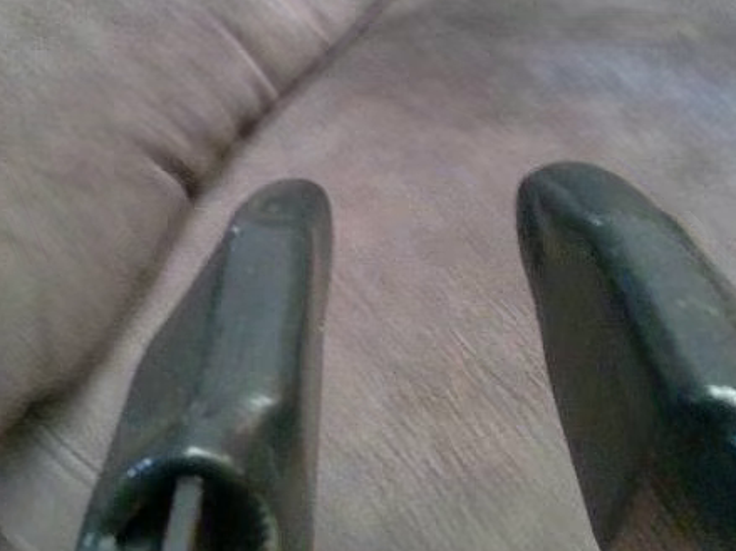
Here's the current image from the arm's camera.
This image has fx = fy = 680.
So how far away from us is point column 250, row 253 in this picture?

7.0 centimetres from the camera.

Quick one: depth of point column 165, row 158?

About 27.1 centimetres.

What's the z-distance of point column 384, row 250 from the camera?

Looks like 26.5 centimetres.

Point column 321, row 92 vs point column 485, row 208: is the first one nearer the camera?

no

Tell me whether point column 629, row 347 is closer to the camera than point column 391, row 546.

yes

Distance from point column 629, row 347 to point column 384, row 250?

It comes to 20.2 centimetres.

